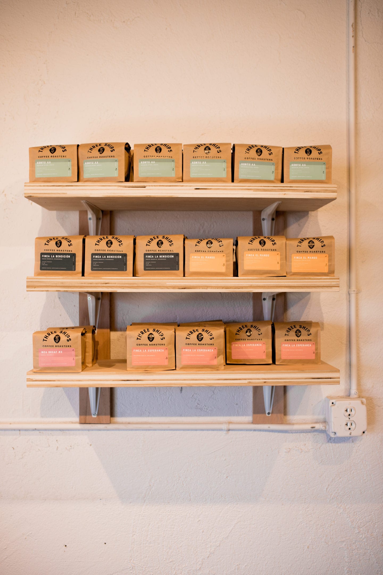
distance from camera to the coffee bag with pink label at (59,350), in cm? 95.5
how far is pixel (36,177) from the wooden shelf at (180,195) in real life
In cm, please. 35.2
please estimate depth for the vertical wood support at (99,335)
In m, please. 1.102
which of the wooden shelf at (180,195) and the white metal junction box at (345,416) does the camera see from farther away white metal junction box
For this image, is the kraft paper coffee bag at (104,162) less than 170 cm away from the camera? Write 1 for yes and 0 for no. 1
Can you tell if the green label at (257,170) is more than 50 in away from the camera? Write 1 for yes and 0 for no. 0
